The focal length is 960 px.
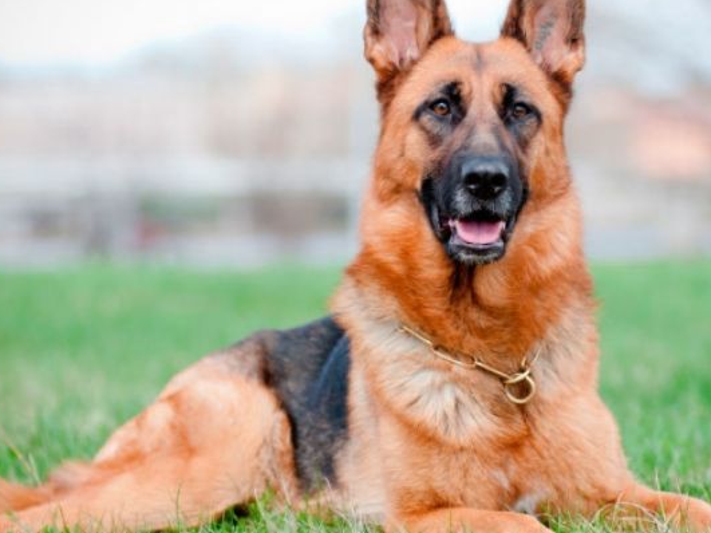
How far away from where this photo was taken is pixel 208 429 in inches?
153

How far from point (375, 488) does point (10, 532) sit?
1.32m

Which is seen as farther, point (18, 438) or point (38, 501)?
point (18, 438)

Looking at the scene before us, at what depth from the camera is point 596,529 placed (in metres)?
3.09

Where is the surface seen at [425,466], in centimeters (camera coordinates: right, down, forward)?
(24, 69, 334)

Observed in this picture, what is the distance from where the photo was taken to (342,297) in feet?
12.9

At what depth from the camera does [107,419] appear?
5639 millimetres

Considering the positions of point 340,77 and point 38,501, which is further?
point 340,77

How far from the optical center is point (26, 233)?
2591cm

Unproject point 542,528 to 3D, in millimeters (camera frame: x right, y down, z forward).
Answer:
(594, 830, 3072)

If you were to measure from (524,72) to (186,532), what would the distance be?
2195 mm

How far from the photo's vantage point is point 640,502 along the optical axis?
3.37 m

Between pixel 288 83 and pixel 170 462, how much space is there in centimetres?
2231

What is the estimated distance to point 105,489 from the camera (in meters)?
3.68

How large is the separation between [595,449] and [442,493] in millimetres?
573

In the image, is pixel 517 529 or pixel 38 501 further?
pixel 38 501

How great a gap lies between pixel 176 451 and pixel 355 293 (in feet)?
3.13

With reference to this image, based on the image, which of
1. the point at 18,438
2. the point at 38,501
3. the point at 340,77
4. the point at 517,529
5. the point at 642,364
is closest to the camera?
the point at 517,529

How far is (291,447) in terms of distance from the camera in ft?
13.1

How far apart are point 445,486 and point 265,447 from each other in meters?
0.96

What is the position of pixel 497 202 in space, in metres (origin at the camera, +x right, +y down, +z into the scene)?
(0.50, -0.23, 3.44)

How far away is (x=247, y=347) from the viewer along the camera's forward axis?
432 cm

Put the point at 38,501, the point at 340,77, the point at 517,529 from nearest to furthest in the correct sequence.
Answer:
the point at 517,529 < the point at 38,501 < the point at 340,77
